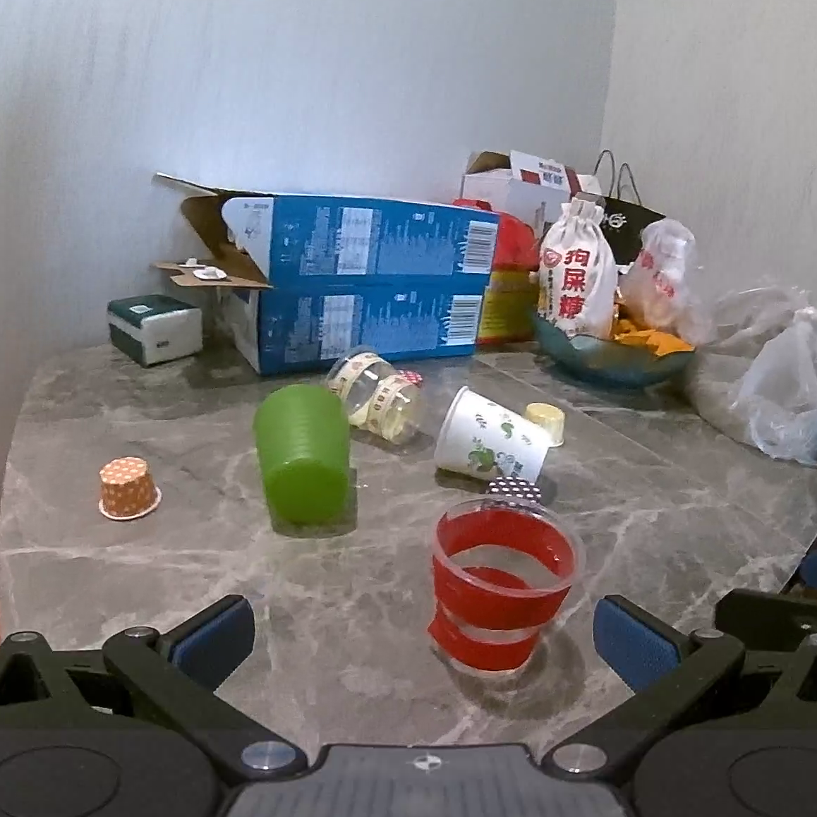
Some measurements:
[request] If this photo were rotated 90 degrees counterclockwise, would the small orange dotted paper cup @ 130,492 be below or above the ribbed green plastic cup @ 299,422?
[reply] Below
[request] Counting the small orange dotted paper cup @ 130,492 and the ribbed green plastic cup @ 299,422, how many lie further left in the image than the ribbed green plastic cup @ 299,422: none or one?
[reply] One
